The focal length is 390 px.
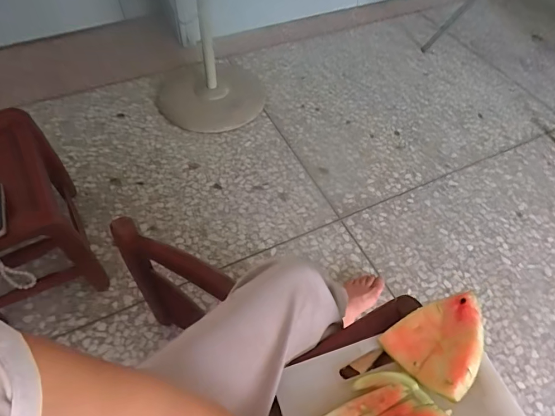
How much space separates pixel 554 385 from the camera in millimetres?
926

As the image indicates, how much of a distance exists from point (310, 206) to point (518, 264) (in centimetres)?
62.5

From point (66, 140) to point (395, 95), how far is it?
1261 millimetres

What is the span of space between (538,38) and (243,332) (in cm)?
225.6

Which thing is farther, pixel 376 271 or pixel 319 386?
pixel 376 271

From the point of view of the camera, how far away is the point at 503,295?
105.6cm

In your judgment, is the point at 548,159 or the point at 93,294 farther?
the point at 548,159

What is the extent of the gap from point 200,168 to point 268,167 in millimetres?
229

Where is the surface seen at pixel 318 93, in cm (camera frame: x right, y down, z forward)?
(16.3, -45.4, 156.5)

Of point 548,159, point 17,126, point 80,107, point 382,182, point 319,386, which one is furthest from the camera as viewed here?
point 80,107

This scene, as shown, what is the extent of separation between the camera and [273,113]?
1.480 meters

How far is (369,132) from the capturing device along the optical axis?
4.720 ft

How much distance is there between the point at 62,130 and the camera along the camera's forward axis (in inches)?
57.18

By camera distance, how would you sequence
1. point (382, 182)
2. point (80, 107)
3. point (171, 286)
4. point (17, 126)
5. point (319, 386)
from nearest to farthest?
1. point (319, 386)
2. point (171, 286)
3. point (17, 126)
4. point (382, 182)
5. point (80, 107)

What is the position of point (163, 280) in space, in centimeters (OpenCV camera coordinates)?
(-22.1, 14.1, 76.9)

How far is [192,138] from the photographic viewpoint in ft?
4.579

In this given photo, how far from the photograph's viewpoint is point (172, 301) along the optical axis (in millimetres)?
790

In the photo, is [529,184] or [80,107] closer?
[529,184]

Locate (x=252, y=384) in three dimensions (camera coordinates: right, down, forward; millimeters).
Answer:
(-32, 223, 499)

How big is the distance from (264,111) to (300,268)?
105.1 cm

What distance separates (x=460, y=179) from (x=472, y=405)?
0.947 metres

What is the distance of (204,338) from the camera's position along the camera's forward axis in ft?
1.695

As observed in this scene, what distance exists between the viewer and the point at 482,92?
1.634 meters
